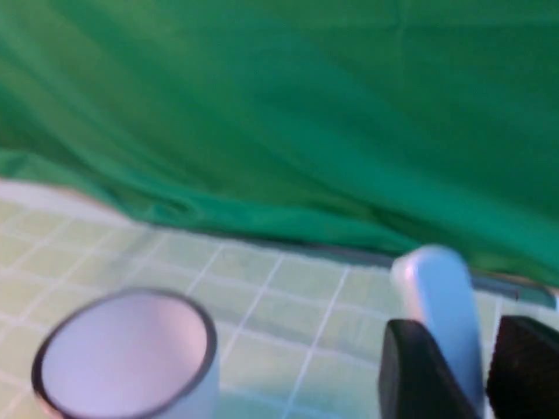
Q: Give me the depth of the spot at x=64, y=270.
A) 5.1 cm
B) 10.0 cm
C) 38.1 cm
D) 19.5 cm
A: C)
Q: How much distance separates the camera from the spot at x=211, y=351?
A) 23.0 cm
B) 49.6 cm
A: A)
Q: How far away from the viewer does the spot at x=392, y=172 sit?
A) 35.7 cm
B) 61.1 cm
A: A)
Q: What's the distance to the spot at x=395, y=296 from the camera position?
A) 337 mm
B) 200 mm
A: A)
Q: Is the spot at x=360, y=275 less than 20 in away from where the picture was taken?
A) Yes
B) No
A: A)
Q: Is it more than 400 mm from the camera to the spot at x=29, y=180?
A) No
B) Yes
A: B)
